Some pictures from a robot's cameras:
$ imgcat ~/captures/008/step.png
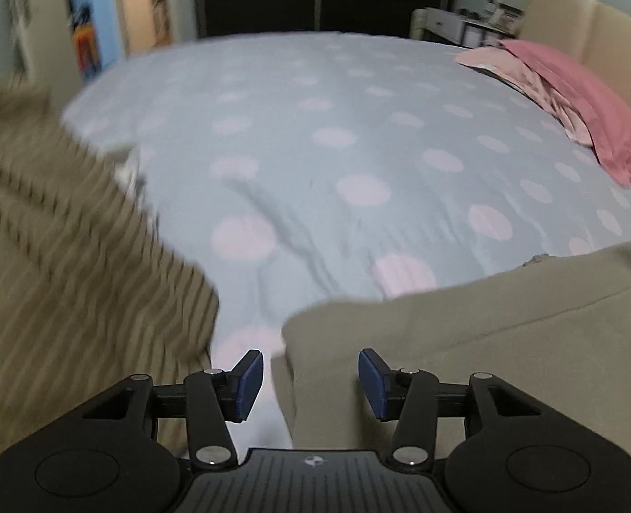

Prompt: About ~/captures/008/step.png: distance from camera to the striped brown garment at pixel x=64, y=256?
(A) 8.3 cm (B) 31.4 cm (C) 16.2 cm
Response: C

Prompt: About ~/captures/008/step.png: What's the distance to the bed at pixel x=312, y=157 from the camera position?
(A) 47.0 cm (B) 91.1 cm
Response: A

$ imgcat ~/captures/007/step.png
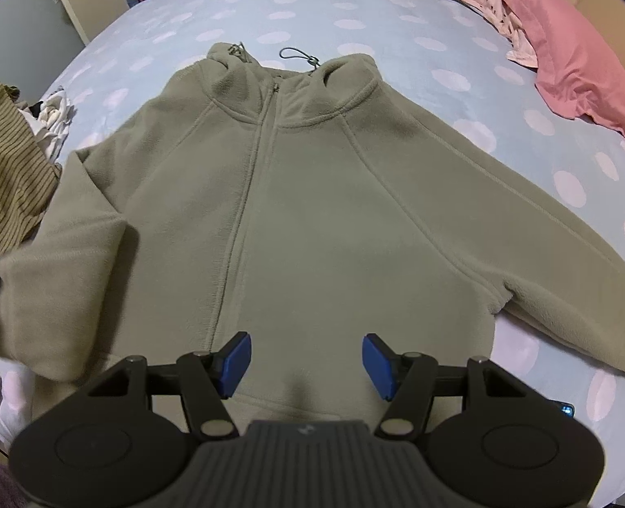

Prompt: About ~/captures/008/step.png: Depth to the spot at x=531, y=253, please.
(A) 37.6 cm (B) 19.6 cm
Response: A

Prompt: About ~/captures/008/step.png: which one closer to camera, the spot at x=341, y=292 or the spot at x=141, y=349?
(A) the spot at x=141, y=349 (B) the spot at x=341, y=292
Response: A

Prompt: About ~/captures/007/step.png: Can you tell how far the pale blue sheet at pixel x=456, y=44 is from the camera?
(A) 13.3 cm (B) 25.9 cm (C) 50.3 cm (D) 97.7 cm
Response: C

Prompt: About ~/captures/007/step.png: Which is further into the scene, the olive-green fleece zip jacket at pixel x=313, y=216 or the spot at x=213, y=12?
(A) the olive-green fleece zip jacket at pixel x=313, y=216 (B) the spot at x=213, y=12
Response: B

